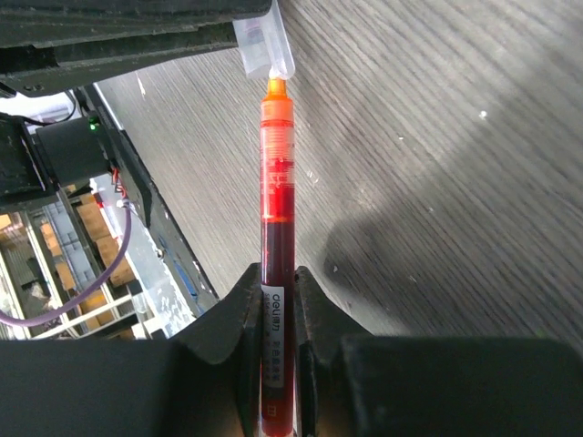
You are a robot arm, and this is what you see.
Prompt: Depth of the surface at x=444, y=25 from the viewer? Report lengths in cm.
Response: 7.3 centimetres.

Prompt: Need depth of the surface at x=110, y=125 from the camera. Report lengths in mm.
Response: 389 millimetres.

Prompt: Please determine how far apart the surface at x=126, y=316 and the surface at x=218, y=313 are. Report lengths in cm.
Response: 409.2 centimetres.

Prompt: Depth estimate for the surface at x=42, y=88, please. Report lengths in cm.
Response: 12.0 centimetres.

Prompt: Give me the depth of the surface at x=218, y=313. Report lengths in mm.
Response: 94 millimetres.

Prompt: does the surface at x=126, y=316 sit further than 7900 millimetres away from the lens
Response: No.

